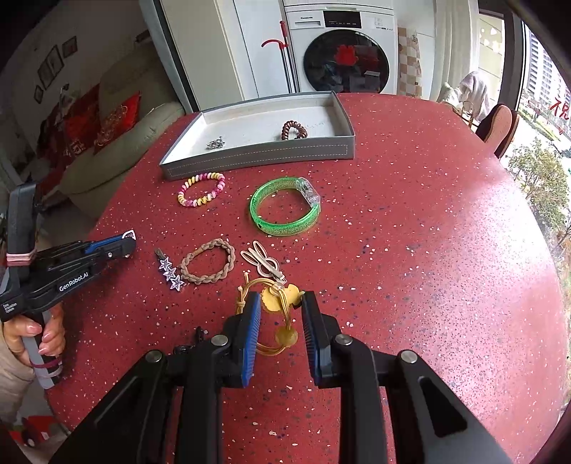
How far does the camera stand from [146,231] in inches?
10.50

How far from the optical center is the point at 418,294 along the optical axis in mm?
160

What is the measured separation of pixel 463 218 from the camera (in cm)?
18.9

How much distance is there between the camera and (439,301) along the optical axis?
151mm

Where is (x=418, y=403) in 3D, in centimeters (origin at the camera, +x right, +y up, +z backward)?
(4.0, -4.6, -4.1)

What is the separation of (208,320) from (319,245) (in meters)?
0.12

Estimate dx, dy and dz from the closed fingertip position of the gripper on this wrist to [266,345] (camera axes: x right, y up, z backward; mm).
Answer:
(-12, -45, -34)

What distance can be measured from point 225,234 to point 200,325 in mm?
101

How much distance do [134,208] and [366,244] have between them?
0.35 metres

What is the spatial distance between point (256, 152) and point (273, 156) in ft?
0.07

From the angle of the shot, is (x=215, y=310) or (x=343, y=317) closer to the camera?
(x=343, y=317)

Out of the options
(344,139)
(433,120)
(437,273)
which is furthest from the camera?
(433,120)

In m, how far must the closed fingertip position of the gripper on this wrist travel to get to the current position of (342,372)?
0.07

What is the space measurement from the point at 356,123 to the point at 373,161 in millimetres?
121

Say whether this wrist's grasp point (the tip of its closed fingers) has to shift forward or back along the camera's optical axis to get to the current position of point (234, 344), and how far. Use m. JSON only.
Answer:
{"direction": "back", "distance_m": 0.056}

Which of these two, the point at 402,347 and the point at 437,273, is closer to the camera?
the point at 402,347

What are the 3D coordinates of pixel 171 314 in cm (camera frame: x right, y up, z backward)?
(-10.6, -7.0, -19.0)

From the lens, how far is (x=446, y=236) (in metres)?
0.18

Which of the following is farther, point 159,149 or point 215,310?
point 159,149

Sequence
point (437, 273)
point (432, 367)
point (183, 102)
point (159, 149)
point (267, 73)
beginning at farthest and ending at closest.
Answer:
point (267, 73)
point (183, 102)
point (159, 149)
point (437, 273)
point (432, 367)

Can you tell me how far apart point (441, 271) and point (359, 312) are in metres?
0.09

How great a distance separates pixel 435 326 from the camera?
0.14 m

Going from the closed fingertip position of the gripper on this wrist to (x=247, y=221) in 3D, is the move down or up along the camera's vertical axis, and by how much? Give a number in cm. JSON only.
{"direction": "up", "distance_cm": 6.1}

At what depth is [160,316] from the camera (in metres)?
0.19

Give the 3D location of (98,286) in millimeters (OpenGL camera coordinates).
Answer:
(-259, -60, -230)

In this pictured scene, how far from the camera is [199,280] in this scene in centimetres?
19.9

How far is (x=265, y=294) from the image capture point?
128 millimetres
